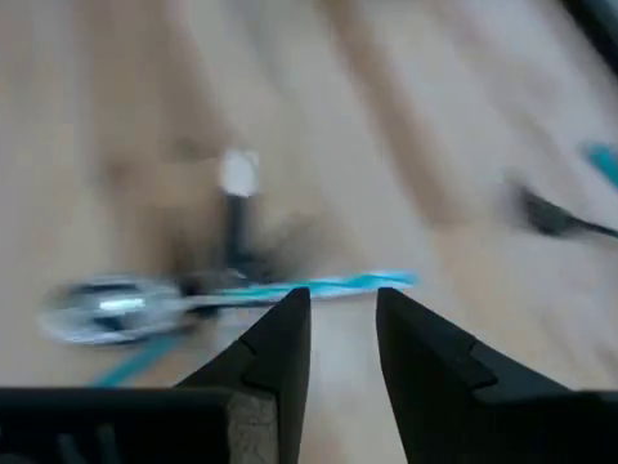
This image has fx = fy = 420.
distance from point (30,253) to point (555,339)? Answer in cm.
roughly 29.2 centimetres

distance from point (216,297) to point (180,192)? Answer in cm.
roughly 6.7 centimetres

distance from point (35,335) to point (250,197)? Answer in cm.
roughly 12.7 centimetres

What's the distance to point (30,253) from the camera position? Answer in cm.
It's about 20.9 centimetres away.

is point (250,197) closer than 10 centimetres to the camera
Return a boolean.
False

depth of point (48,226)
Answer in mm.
216 millimetres.

